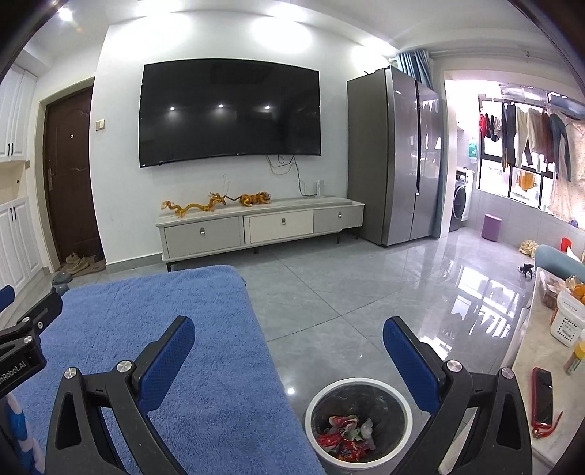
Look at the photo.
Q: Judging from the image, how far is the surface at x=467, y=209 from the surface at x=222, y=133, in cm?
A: Straight line: 357.9 cm.
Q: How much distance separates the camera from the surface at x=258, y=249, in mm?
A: It's 1949 mm away.
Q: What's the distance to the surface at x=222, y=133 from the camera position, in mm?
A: Roughly 1524 mm.
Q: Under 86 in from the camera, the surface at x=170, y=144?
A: yep
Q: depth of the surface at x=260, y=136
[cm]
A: 166.5 cm, roughly.
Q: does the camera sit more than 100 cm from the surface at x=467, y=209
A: yep
